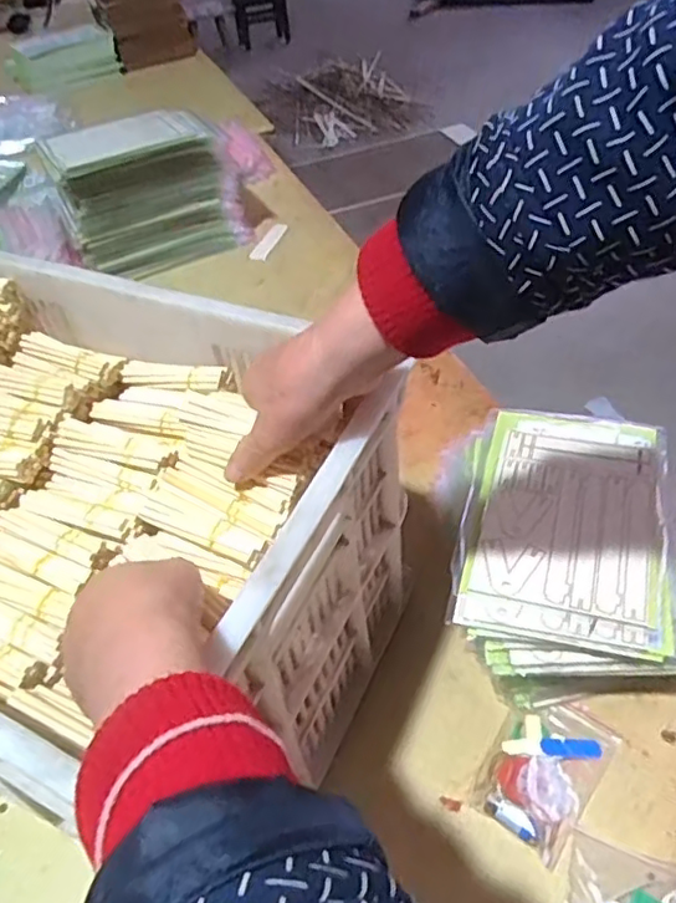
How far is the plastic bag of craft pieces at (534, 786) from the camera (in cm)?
51.6
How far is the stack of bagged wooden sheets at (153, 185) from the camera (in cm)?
102.7
